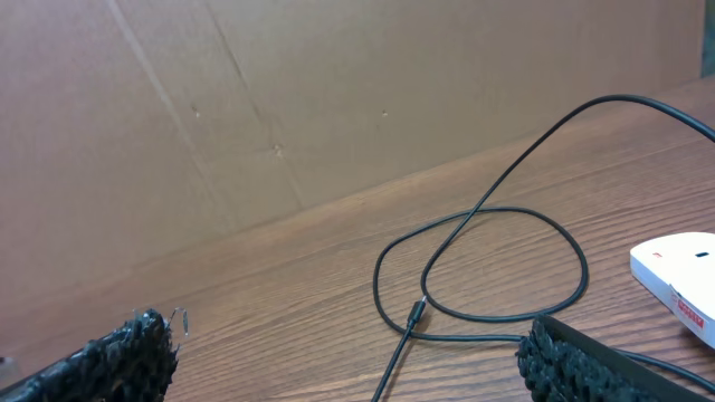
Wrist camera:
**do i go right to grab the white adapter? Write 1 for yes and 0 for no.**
1

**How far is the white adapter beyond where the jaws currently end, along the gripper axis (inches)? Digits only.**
6.1

